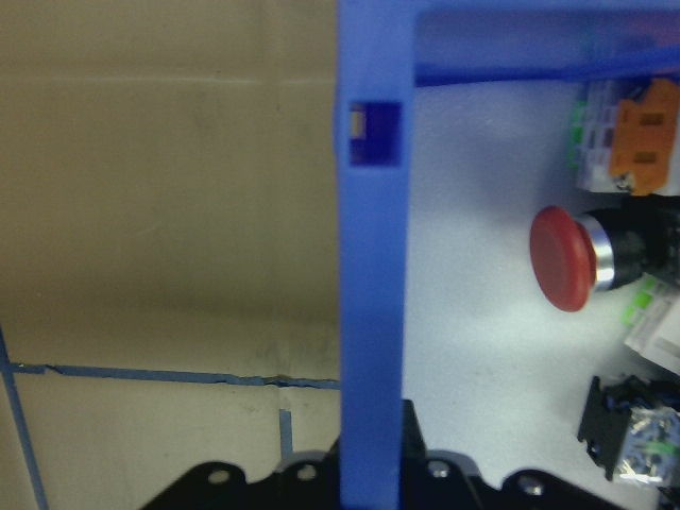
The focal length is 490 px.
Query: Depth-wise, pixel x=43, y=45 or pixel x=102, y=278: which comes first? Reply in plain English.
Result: That's pixel x=43, y=45.
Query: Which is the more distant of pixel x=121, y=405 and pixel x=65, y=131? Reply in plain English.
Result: It would be pixel x=121, y=405.
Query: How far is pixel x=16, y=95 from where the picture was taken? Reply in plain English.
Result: Somewhere near 336mm.
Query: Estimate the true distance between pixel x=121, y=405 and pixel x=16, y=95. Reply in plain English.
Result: Around 254mm, point to point.
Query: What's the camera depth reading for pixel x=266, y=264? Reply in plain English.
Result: About 365mm from the camera.
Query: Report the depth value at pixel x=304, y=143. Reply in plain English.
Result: It's 334mm away.
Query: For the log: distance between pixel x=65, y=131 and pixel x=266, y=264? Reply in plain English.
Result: It's about 167mm.
